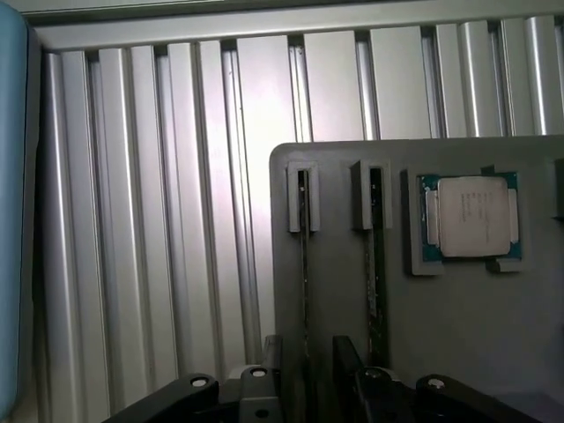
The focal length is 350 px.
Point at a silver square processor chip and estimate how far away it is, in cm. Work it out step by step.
Pixel: (470, 218)
Edge pixels: (474, 176), (474, 256)
Apparent span = 256 - 176 = 80 px
True span ~ 4.2 cm
Depth = focal length * true span / apparent span = 350 * 4.2 / 80 = 18.4 cm
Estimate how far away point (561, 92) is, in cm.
20.5
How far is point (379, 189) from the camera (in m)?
0.171
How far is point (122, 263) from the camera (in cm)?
19.9
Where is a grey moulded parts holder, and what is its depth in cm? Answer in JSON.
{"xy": [441, 336], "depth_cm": 19.2}
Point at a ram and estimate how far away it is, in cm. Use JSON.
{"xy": [305, 264], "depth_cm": 18.7}
